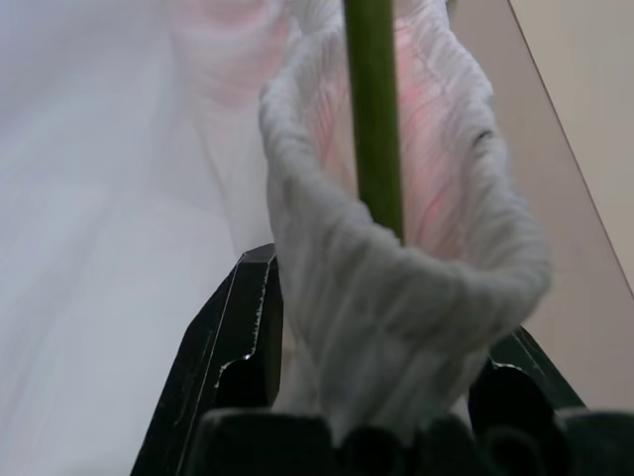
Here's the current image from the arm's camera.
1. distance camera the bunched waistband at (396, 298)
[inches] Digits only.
2.8
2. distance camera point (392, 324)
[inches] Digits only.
2.8
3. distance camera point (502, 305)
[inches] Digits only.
2.8
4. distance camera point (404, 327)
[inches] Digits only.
2.8
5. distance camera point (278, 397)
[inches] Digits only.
2.8
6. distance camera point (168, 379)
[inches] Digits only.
2.4
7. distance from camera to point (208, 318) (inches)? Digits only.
2.7
